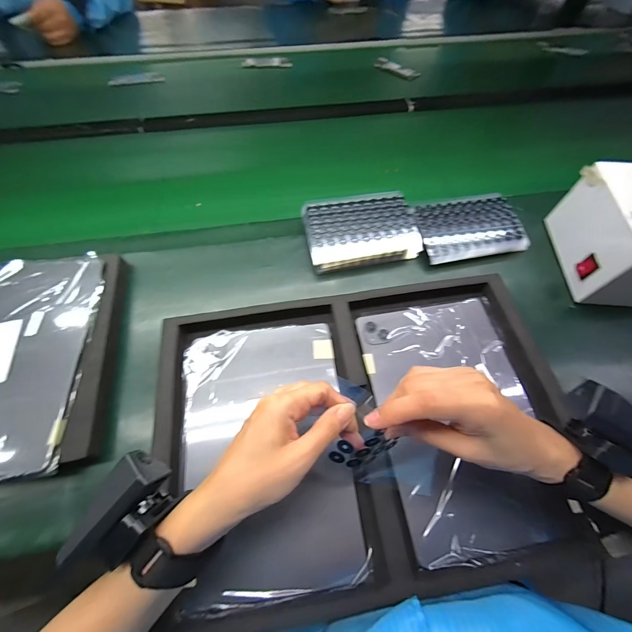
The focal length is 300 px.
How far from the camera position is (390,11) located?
3.346 feet

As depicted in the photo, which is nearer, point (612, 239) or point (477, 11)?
point (612, 239)

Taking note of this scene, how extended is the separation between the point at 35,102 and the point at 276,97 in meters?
0.594

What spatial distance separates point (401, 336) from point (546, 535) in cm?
23.1

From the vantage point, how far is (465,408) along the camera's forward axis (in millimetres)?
196

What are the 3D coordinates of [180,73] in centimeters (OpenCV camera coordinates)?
(-37.3, -66.6, 83.1)

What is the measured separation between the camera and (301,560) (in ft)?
0.927

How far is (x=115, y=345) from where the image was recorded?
0.372 meters

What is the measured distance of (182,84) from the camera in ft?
2.801

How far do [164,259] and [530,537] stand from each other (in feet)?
1.752

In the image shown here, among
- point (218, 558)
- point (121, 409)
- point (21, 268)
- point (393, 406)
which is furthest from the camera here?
point (21, 268)

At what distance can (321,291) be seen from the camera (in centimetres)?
42.8

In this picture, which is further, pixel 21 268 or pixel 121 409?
pixel 21 268

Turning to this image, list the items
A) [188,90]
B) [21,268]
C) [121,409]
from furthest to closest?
1. [188,90]
2. [21,268]
3. [121,409]

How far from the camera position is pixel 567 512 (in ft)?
0.961

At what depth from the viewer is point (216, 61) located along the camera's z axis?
0.780 m

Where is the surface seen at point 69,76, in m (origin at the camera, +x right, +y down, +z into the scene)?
(-0.624, -0.607, 0.765)

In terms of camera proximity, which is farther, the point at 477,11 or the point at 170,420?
the point at 477,11

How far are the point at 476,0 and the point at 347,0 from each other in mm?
417

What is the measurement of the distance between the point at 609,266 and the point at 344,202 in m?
0.341

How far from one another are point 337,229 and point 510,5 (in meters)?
1.140

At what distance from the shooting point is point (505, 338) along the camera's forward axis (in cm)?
37.1

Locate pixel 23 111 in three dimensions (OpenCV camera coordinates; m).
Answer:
(-0.718, -0.502, 0.742)
